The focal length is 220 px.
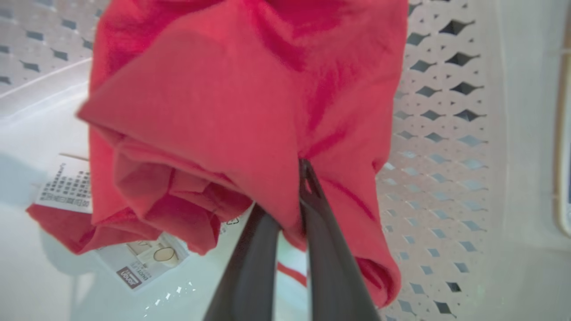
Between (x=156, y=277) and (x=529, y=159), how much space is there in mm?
211

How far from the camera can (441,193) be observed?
0.389ft

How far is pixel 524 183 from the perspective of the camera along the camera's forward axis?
8.6 centimetres

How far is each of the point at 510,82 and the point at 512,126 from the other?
18mm

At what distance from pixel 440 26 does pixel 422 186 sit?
84mm

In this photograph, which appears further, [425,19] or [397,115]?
[397,115]

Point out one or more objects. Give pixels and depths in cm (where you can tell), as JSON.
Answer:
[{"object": "red garment", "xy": [214, 103]}, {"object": "label", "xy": [134, 267], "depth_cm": 13.7}, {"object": "basket", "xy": [437, 147], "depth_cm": 11.0}, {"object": "white tag", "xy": [67, 187]}]

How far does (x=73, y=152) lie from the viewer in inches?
4.34

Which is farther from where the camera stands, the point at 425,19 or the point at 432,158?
the point at 432,158

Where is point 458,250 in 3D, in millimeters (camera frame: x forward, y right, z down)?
(118, 96, 54)

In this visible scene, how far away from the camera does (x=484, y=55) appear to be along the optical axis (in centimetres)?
7.7

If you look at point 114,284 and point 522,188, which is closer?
point 522,188

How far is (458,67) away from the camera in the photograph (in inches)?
3.35

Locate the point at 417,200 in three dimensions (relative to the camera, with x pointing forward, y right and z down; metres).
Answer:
(0.131, 0.080, 0.029)

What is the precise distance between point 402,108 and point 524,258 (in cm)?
8.9

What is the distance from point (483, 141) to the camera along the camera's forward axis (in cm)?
9.2

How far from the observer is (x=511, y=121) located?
81 mm

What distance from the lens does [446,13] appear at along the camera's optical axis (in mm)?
76
